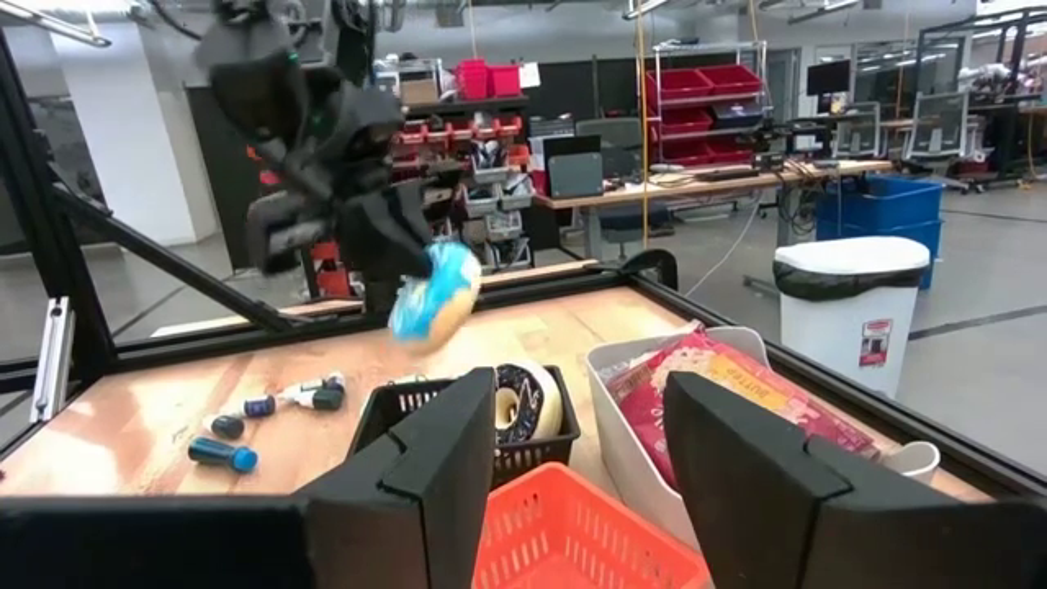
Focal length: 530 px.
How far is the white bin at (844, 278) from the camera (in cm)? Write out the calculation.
Actual size ~ 44.0 cm
Opposite edges: (777, 287), (910, 321)
Apparent size = sqrt((910 - 777)**2 + (321 - 287)**2) = 137 px
Depth = focal length * actual size / apparent size = 530 * 44.0 / 137 = 170.2 cm
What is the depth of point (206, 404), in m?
0.543
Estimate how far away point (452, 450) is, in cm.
7.1
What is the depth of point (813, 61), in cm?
459.0
